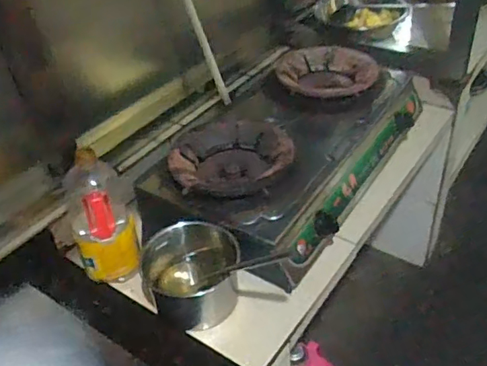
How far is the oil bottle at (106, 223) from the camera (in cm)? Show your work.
Edge pixels: (82, 148), (118, 281)
Physical size ≈ 25.6 cm
Size in pixels = √((118 − 82)² + (281 − 148)²) = 138 px
Focal length ≈ 510 px
Distance from the camera = focal length × physical size ÷ size in pixels = 510 × 25.6 ÷ 138 = 94.6 cm
